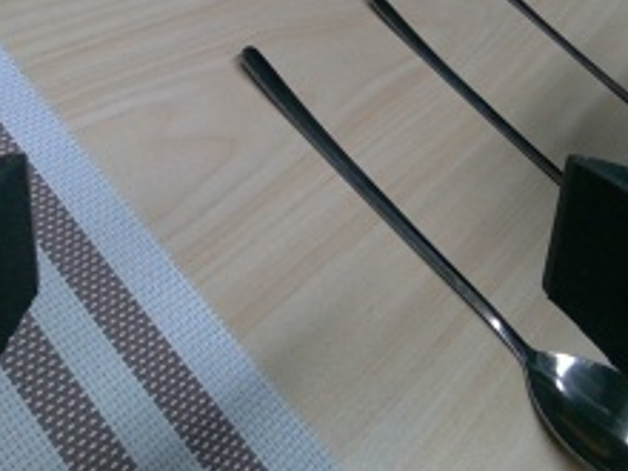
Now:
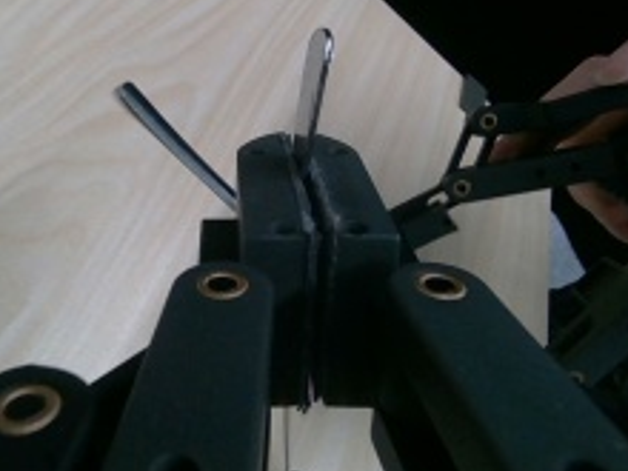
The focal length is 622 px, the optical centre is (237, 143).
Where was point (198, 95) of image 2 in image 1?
out of view
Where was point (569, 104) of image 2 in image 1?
moved
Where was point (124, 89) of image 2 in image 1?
out of view
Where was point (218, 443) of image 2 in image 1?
on the gripper
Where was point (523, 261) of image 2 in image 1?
out of view
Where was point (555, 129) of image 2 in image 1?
moved
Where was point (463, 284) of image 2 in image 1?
on the gripper
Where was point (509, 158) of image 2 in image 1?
moved
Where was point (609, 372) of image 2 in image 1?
out of view
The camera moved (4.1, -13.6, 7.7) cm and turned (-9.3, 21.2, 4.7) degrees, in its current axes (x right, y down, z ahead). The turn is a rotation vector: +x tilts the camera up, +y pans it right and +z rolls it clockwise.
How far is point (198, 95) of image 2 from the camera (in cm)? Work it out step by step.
Same point in image 1: out of view, so can't triangulate
Depth ≈ 28.5 cm
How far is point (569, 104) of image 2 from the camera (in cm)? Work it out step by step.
Same point in image 1: it moved, so can't triangulate
Depth ≈ 19.0 cm
